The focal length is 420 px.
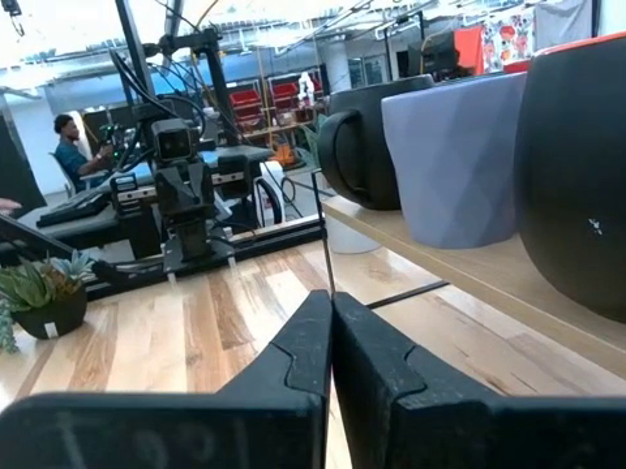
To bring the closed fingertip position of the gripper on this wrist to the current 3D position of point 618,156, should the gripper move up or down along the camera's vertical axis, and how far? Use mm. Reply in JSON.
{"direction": "up", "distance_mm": 46}

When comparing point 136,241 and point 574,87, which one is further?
point 136,241

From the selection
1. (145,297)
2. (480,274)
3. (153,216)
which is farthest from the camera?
(153,216)

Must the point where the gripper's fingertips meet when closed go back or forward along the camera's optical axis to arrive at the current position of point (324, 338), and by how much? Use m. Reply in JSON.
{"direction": "back", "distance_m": 0.033}

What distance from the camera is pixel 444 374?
6.4 cm

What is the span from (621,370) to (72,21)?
5.16m

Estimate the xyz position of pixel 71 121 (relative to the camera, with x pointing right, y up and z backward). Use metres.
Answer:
(-2.321, 1.082, -3.909)

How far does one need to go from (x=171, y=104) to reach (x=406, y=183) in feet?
1.53

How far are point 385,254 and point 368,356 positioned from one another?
61.5 cm

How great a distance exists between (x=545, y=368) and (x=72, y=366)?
513 millimetres

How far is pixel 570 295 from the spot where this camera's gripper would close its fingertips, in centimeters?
13.1

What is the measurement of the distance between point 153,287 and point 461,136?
604 mm

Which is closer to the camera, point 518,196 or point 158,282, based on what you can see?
point 518,196

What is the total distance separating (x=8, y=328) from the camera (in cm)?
56.5

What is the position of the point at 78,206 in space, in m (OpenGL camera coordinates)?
(-0.640, 0.077, -1.115)

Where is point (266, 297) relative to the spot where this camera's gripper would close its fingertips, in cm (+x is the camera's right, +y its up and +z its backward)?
(-7.1, -7.0, -48.7)

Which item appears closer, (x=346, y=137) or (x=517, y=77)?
(x=517, y=77)

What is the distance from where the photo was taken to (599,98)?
149 millimetres

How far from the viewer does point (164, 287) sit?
70.2cm

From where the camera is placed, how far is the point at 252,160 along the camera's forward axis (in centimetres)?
110.7

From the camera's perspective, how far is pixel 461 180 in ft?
0.85

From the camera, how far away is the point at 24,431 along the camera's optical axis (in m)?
0.03

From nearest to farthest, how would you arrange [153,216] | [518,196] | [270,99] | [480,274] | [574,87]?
1. [574,87]
2. [518,196]
3. [480,274]
4. [153,216]
5. [270,99]

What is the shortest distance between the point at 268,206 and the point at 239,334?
3.493ft

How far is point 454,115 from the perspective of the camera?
0.805 feet

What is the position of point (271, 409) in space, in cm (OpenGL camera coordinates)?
(-0.3, -1.4, -3.4)

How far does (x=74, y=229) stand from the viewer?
1.02 meters
